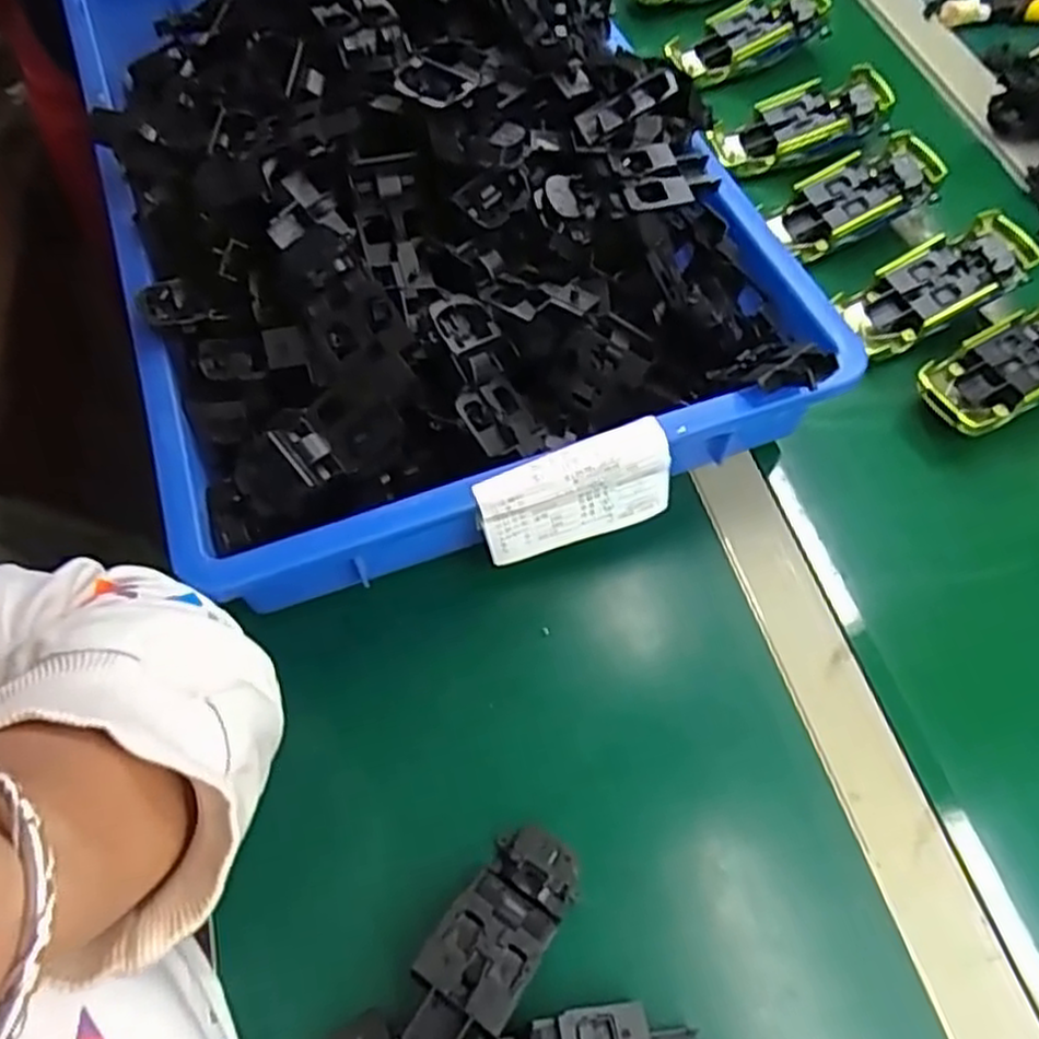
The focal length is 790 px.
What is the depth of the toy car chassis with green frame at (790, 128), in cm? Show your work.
Opposite edges: (716, 155), (892, 89)
Actual span ~ 14.4 cm
Span in the image = sqrt((892 - 716)**2 + (155 - 89)**2) = 188 px
Distance = focal length * actual span / span in the image = 790 * 14.4 / 188 = 60.5 cm
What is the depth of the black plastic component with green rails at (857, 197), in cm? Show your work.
Opposite edges: (775, 236), (936, 153)
Actual span ~ 13.0 cm
Span in the image = sqrt((936 - 775)**2 + (236 - 153)**2) = 181 px
Distance = focal length * actual span / span in the image = 790 * 13.0 / 181 = 56.7 cm
